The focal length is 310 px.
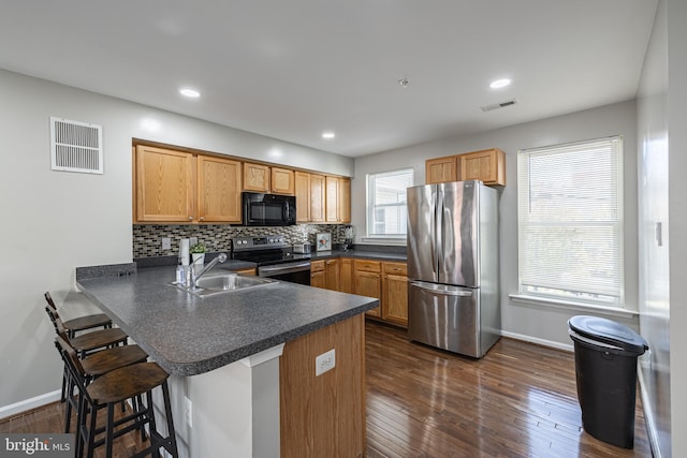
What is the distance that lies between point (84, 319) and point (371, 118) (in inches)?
122

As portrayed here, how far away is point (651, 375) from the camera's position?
78.1 inches

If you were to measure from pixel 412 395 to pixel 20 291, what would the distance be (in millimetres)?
3097

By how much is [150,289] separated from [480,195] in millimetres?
3023

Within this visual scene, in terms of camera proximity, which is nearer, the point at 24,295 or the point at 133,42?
the point at 133,42

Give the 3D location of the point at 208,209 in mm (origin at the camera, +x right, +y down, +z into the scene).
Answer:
(-1503, -216, 3461)

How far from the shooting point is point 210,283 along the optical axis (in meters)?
2.71

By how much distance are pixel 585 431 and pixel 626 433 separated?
0.22 metres

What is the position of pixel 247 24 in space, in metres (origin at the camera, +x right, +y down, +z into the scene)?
(-0.55, -1.18, 1.78)

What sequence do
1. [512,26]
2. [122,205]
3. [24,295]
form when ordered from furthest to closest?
[122,205] > [24,295] > [512,26]

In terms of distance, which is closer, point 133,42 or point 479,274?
point 133,42

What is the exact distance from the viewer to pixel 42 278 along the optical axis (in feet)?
7.91

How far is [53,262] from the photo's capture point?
2.45 m

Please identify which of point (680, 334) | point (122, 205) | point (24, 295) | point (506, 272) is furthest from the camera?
point (506, 272)

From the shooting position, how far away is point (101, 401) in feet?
4.25

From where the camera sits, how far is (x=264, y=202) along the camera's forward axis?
157 inches

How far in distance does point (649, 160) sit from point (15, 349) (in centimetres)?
466

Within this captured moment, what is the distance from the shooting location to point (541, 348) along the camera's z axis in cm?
336

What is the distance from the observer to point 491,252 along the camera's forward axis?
11.2ft

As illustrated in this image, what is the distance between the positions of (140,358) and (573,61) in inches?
135

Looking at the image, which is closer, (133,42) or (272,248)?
(133,42)

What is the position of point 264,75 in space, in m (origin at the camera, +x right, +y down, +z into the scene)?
(-0.61, -1.18, 2.38)

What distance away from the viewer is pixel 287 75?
238 cm
